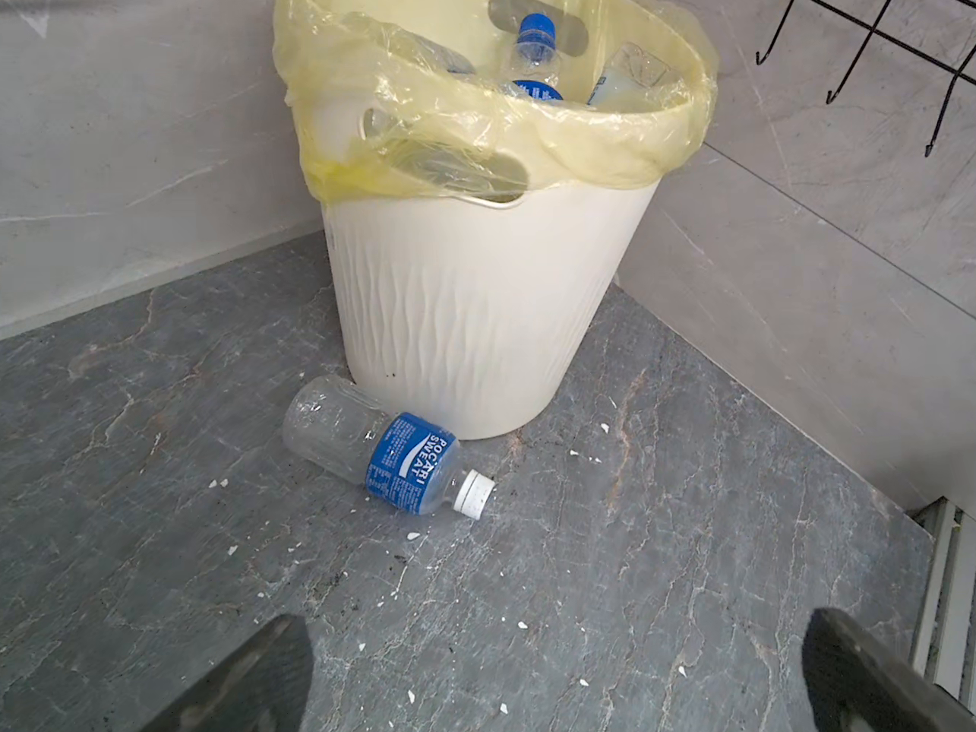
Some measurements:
[request] How far are the tips of the gripper jaws from the blue label at <384, 454>? No need to be exact.
[reply] That's about 304 millimetres.
[request] Is the closest approach of the TCP's axis to the cream ribbed bin at <462, 304> within 30 millimetres? Reply YES or NO.
[reply] NO
[request] would 100 millimetres of forward travel leave the gripper short of the cream ribbed bin at <462, 304>
Reply YES or NO.
[reply] YES
